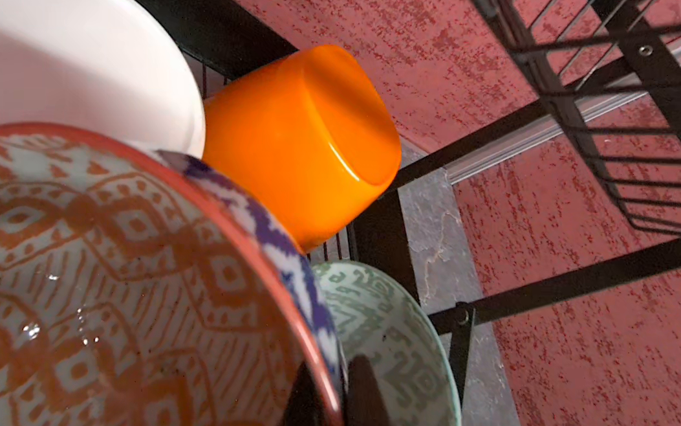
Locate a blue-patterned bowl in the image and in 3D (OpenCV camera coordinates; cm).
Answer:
(284,241), at (-1.0, 0.4, 8.1)

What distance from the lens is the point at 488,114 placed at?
58.6cm

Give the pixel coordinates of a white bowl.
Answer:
(17, 61)

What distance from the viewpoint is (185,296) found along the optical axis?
139mm

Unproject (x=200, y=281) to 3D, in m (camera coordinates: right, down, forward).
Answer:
(-0.043, 0.018, 0.136)

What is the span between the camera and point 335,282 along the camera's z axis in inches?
8.66

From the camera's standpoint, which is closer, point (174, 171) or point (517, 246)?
point (174, 171)

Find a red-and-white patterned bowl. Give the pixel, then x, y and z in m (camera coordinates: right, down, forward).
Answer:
[89,328], at (-0.078, 0.033, 0.141)

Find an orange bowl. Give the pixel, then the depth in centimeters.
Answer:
[304, 140], 21.7 centimeters

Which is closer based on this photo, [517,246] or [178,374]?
[178,374]

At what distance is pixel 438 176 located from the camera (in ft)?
1.972

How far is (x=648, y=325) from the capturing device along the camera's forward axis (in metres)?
0.523

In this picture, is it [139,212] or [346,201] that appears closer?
[139,212]

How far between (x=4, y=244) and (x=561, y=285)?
241 mm

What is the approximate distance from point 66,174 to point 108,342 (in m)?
0.059

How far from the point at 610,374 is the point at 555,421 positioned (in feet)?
0.273

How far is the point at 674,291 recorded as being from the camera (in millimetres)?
512

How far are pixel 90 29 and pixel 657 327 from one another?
599 mm

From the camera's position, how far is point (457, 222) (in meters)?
0.595

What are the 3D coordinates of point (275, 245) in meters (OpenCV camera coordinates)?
(-0.011, 0.005, 0.077)

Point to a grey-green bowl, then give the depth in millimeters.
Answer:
(391,364), 225 millimeters

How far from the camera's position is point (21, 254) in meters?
0.122
